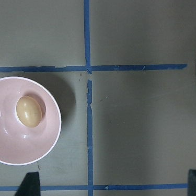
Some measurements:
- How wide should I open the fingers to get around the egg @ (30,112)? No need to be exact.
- 4 cm
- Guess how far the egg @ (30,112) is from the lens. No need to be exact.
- 42 cm
